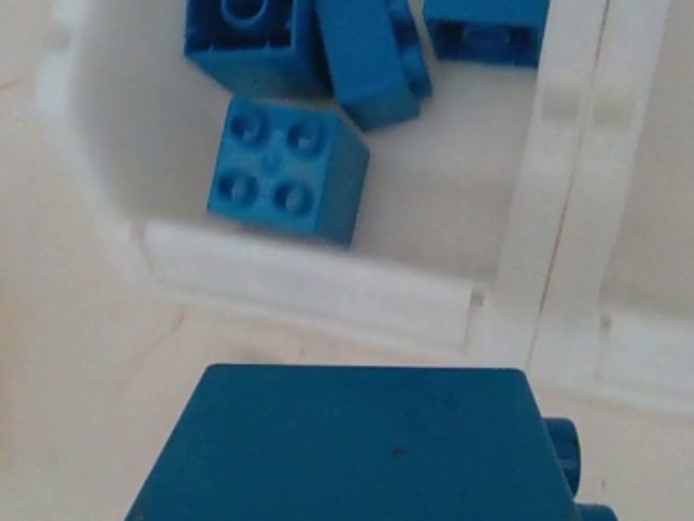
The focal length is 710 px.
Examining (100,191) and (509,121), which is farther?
(509,121)

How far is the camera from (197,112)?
0.212 m

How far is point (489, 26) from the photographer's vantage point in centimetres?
19.0

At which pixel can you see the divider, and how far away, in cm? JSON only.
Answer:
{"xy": [575, 109], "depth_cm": 13.4}

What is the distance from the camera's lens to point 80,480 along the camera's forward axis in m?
0.240

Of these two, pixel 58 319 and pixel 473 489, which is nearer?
pixel 473 489

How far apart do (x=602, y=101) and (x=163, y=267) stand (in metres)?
0.121

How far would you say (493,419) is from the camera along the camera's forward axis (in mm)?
72

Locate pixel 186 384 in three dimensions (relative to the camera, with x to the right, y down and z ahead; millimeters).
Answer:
(-53, 41, 233)

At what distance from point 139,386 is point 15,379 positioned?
0.049 m

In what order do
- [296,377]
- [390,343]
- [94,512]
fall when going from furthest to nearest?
[94,512]
[390,343]
[296,377]

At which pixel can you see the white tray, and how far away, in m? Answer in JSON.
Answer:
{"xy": [332, 285], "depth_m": 0.181}

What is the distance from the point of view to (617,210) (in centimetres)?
13.3

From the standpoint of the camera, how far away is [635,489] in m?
0.196

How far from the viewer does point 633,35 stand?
0.133 m

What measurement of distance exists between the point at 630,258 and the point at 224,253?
0.114m

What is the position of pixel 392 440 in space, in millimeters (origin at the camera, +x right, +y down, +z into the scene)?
(4, 17, 67)

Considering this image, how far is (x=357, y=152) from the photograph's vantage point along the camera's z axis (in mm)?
207

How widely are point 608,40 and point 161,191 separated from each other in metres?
0.124
